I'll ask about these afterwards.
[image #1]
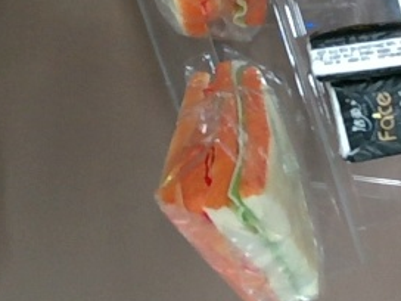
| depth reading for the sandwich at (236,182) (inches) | 9.2 |
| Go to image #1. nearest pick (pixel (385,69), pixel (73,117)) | pixel (385,69) |
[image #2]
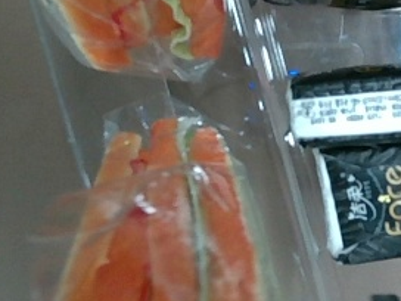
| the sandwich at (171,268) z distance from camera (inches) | 5.7 |
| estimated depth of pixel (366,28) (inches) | 13.1 |
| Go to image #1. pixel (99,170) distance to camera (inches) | 20.1 |
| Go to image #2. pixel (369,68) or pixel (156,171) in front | pixel (156,171) |
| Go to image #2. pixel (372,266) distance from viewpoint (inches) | 14.1 |
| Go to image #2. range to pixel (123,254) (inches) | 5.9 |
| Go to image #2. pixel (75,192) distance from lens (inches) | 15.1 |
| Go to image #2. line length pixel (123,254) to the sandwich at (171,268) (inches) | 0.5 |
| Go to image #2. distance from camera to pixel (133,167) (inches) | 7.2 |
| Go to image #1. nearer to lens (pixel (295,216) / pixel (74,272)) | pixel (295,216) |
